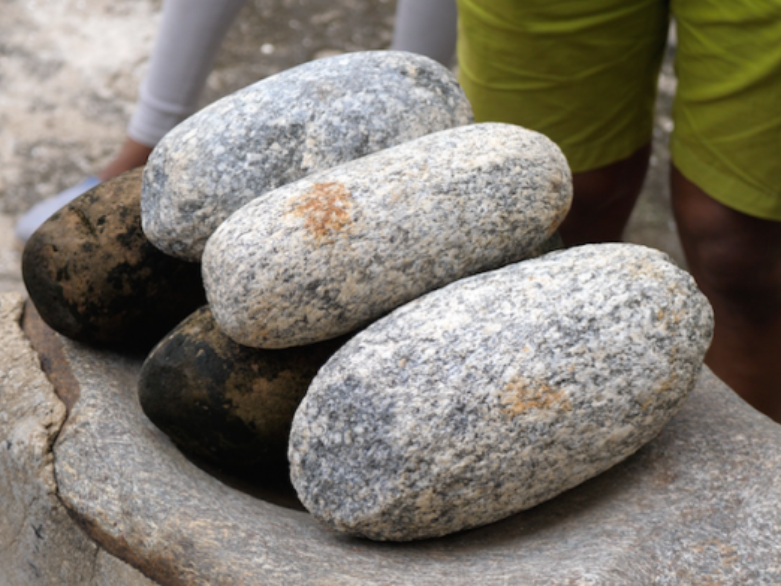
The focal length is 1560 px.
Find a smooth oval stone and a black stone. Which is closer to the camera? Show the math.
Smooth oval stone: at (498, 393), depth ≈ 112.1 cm
Black stone: at (108, 271), depth ≈ 128.1 cm
Depths: 112.1 < 128.1
Answer: smooth oval stone
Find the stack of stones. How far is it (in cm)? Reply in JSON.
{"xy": [377, 304], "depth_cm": 119.5}
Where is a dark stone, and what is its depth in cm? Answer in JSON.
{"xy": [228, 395], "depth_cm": 121.9}
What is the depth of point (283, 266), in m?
1.15
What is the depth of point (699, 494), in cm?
117.8
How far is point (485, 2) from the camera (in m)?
1.48
